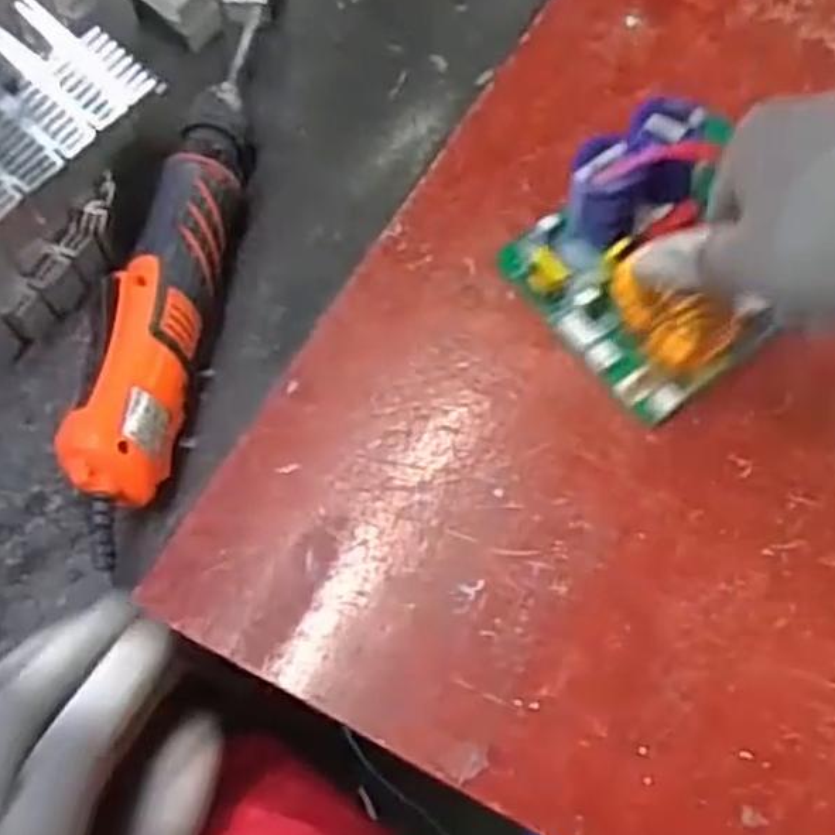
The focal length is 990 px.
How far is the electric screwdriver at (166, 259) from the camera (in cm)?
48.4
